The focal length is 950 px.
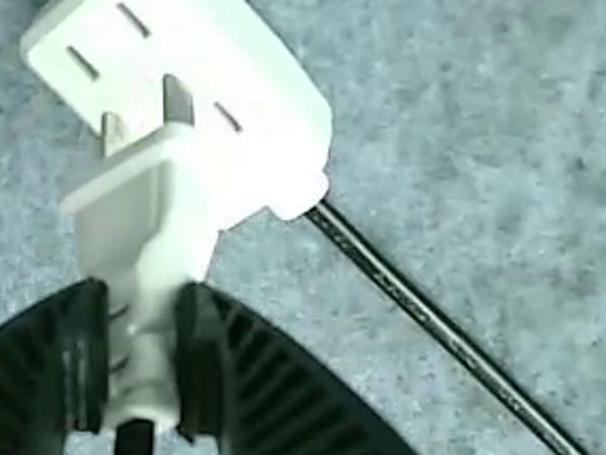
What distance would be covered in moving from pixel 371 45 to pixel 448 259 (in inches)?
1.82

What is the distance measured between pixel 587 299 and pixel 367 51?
0.07 meters

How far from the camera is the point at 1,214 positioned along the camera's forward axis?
186 mm

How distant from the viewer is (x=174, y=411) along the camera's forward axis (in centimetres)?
11.9

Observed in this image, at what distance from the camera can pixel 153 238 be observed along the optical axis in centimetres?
12.8

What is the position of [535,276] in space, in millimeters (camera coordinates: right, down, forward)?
(43, 9, 187)

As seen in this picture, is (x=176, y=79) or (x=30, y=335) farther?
(x=176, y=79)

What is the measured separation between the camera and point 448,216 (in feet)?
0.59

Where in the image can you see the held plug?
(149, 206)

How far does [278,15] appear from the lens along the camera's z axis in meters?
0.16

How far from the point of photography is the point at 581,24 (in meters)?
0.16

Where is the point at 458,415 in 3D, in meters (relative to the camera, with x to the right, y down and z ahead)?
(0.032, 0.038, 0.207)

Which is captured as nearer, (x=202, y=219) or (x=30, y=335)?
(x=30, y=335)

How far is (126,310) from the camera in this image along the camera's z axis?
0.412 ft

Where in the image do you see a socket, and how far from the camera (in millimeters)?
(210, 34), 142 millimeters

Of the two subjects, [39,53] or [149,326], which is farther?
[39,53]

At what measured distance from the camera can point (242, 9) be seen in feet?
0.50

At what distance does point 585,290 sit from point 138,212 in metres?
0.10
